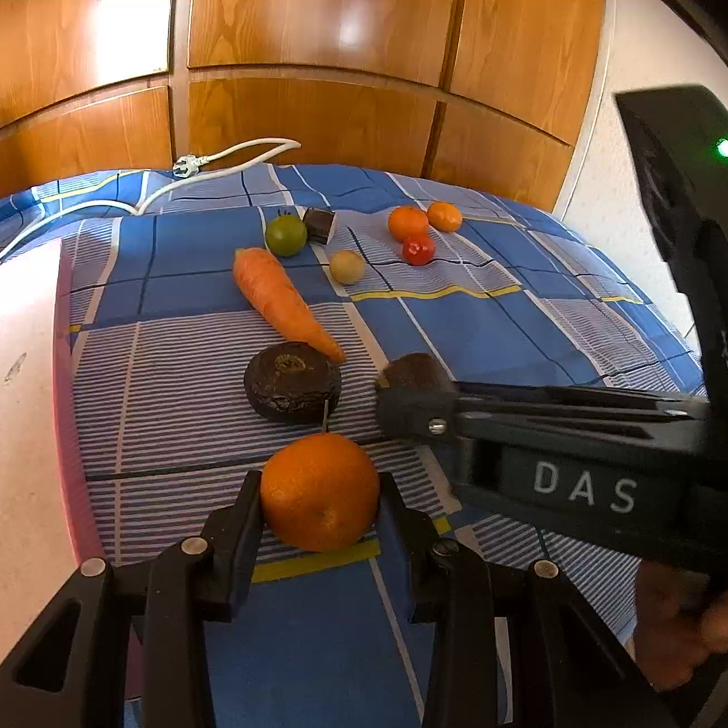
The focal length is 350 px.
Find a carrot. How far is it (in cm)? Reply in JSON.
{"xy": [285, 303], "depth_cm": 18.3}
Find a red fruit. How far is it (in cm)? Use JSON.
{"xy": [418, 250], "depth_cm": 25.5}
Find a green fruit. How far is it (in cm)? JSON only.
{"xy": [286, 236], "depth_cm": 23.8}
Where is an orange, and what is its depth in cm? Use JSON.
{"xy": [320, 491], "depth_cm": 9.6}
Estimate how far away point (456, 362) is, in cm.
19.2
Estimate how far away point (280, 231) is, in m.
0.24
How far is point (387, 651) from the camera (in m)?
0.09
